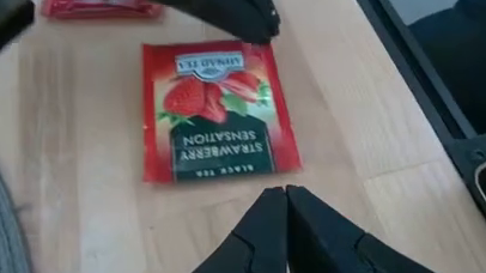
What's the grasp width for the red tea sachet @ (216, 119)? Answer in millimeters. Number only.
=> 67
